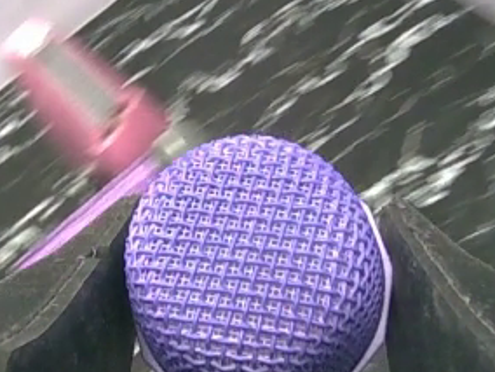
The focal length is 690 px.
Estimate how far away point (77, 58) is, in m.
0.691
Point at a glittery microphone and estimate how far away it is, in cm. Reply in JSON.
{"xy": [257, 262], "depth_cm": 11.8}
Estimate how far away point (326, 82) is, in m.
0.771
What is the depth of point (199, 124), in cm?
79.2
